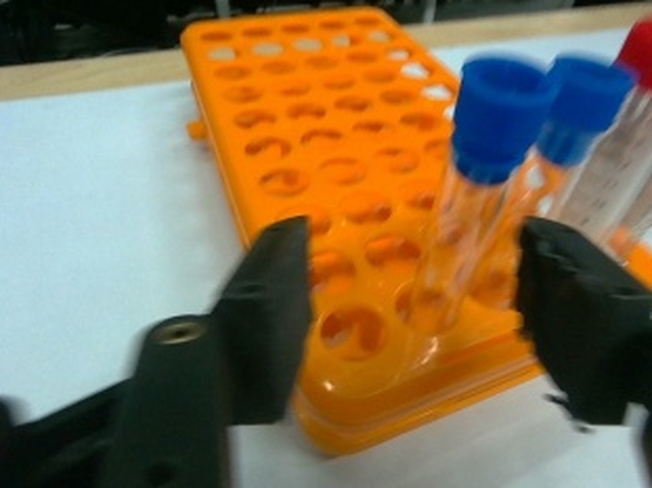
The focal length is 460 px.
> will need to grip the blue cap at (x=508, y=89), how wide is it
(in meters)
I'd say 0.014 meters.
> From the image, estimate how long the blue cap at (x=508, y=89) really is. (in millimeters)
22 millimeters or so.
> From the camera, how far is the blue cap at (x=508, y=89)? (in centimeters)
Depth: 7.9 centimeters.
